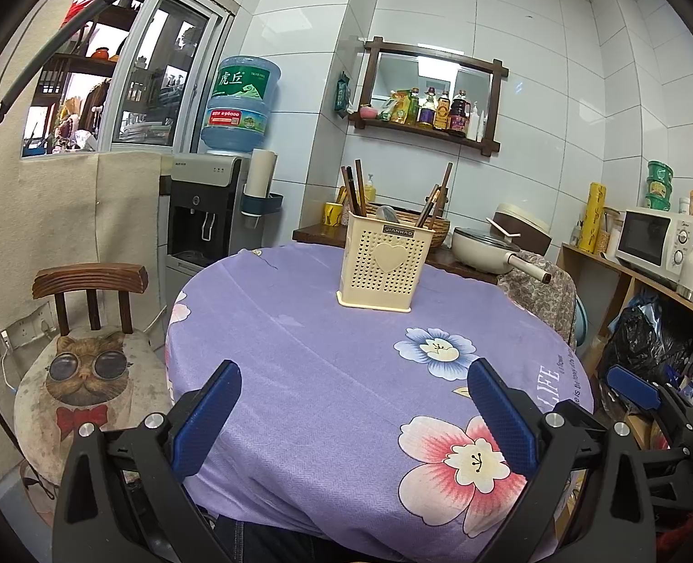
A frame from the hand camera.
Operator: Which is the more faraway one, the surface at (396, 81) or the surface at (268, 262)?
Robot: My answer is the surface at (396, 81).
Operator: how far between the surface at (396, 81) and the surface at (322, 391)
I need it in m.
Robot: Roughly 1.531 m.
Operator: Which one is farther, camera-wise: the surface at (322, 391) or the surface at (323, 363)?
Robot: My answer is the surface at (323, 363).
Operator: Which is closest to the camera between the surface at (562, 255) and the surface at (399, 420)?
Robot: Looks like the surface at (399, 420).
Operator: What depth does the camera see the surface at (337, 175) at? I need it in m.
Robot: Maybe 1.409 m.
